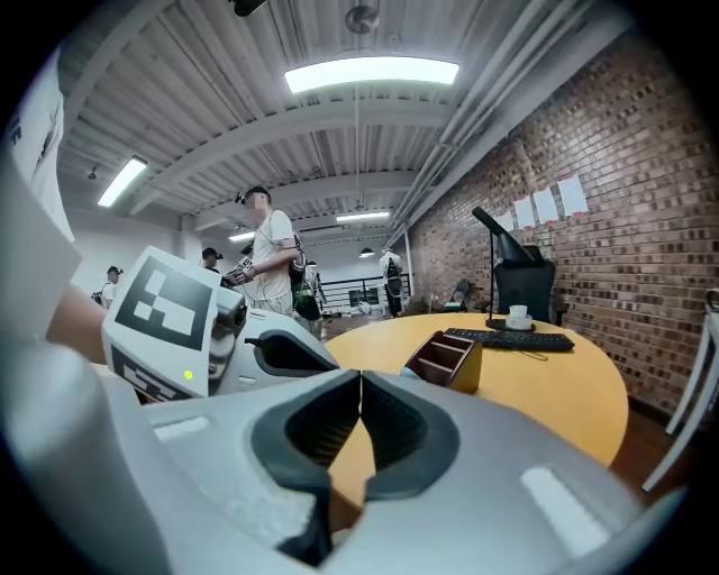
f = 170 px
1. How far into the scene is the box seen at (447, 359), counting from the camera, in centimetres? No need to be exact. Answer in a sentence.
The z-distance from the camera to the box seen at (447, 359) is 31 centimetres.
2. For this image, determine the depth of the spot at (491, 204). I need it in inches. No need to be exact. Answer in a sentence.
From the lens, the spot at (491, 204) is about 66 inches away.
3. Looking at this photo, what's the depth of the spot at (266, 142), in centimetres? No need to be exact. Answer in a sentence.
The distance between the lens and the spot at (266, 142) is 143 centimetres.
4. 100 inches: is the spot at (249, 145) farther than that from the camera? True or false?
False.
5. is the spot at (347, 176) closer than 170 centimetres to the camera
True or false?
False.
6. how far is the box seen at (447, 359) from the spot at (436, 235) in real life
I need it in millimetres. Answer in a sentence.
The distance separating the spot at (436, 235) and the box seen at (447, 359) is roughly 3531 millimetres.
